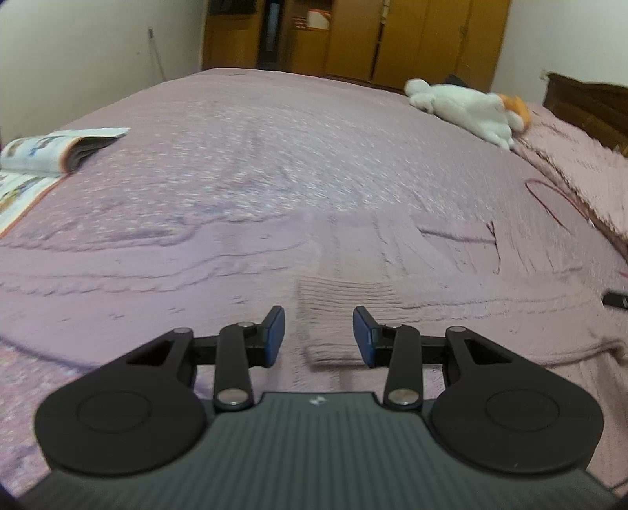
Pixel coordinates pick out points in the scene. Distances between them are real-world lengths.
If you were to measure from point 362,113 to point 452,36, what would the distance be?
2.296 meters

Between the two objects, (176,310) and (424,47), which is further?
(424,47)

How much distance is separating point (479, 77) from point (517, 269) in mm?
2875

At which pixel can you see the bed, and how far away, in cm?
(275, 130), 51.2 cm

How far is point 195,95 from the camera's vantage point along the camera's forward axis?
67.8 cm

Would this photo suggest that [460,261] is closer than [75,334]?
No

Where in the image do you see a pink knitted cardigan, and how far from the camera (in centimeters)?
(393,271), 26.3 centimeters

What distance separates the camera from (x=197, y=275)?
22.1cm

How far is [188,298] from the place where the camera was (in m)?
0.203

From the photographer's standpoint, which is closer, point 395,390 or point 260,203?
point 395,390

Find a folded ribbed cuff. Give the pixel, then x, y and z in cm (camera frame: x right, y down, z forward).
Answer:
(342, 314), at (1.8, 5.4, 21.5)

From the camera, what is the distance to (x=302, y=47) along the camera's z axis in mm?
2343

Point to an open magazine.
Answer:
(51, 151)

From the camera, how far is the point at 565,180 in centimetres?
64.6

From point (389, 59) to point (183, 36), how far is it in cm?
204.9

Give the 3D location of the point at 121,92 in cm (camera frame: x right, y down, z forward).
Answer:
(-152.3, -115.8, 164.2)

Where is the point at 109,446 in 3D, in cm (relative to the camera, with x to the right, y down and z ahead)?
(-4.1, 4.0, 3.5)

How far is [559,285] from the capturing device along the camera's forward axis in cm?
28.1

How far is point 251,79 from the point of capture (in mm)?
970

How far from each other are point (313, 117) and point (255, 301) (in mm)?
528

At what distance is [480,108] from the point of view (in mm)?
856
